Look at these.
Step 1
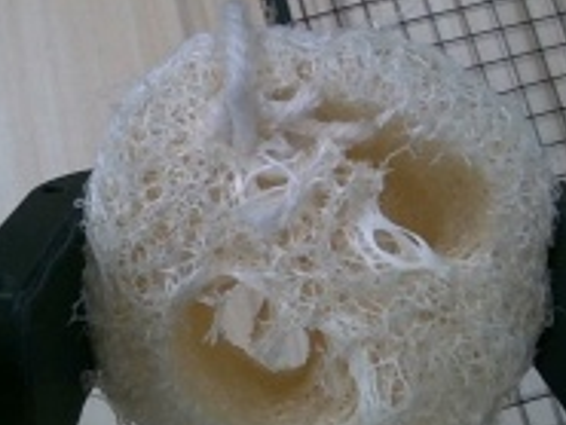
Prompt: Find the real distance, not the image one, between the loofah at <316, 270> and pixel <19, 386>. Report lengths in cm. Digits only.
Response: 3.4

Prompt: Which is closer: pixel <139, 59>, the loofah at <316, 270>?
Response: loofah at <316, 270>

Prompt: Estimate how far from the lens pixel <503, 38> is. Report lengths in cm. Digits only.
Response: 27.9

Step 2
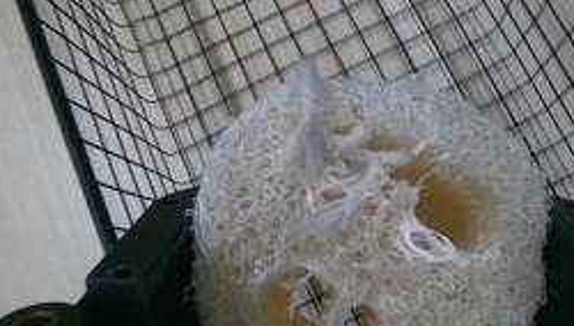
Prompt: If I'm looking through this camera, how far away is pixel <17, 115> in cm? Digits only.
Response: 23.4

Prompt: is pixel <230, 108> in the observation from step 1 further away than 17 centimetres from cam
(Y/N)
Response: N

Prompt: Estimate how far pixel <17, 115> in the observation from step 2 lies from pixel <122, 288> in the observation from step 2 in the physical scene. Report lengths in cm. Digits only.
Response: 19.8

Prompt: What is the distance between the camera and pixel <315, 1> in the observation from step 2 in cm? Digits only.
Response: 22.1

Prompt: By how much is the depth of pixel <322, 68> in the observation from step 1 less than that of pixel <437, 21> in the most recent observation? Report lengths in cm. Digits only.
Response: 13.1

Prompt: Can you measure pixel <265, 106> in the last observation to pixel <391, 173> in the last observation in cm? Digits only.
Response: 2.3

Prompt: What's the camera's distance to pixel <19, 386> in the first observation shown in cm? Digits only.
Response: 6.9

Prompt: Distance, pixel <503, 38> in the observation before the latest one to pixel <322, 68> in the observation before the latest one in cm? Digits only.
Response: 22.5

